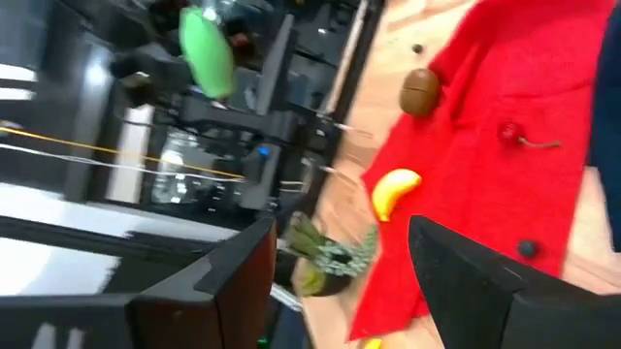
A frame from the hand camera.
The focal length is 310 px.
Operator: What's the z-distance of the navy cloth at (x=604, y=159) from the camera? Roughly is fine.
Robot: about 230 millimetres
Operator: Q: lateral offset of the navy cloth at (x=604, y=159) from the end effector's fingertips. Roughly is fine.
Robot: 202 millimetres to the right
